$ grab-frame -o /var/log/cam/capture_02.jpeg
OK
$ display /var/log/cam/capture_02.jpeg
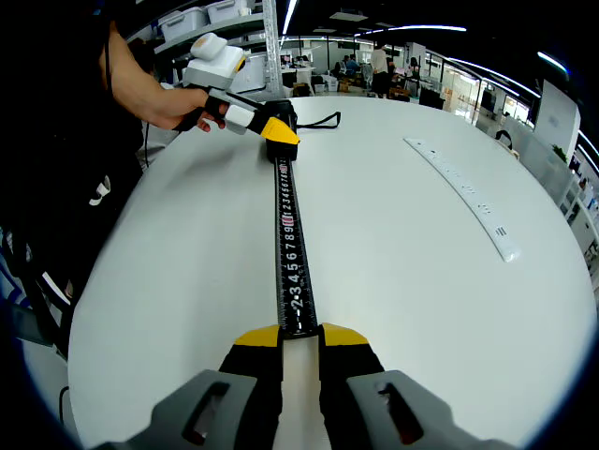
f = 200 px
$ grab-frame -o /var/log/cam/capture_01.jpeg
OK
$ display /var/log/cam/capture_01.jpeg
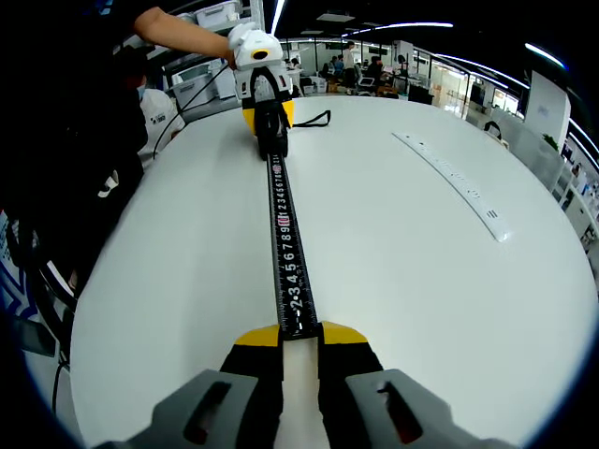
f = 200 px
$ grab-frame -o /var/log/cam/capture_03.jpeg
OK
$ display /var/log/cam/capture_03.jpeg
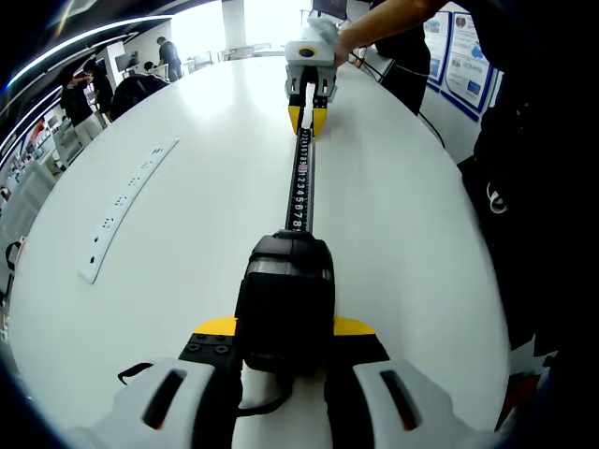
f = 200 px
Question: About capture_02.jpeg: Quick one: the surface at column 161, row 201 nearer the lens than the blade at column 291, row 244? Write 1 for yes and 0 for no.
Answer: 0

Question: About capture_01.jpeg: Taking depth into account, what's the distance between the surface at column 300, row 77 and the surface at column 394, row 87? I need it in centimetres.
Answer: 229 centimetres

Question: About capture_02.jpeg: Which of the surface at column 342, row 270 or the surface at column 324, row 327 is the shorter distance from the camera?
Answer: the surface at column 324, row 327

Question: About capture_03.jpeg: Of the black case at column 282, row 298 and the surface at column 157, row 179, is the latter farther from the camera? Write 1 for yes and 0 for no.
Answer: 1

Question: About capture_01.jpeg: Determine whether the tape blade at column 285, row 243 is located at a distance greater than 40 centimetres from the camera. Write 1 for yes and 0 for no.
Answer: 0

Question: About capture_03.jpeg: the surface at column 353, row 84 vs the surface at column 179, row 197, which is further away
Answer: the surface at column 353, row 84

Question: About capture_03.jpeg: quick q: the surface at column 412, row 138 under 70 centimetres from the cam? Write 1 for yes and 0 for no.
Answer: 1

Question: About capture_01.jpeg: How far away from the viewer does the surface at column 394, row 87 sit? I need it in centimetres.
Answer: 336 centimetres

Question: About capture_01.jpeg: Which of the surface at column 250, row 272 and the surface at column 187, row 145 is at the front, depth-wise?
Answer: the surface at column 250, row 272

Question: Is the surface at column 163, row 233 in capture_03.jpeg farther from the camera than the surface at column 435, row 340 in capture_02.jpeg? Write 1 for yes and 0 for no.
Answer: 1

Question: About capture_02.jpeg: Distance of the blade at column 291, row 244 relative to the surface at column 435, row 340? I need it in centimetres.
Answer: 14 centimetres

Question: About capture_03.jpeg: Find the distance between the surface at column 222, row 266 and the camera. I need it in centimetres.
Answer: 17 centimetres

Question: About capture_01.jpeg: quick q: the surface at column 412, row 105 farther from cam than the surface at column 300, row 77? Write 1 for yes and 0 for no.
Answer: 0

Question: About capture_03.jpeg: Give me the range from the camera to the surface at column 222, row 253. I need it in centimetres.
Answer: 18 centimetres

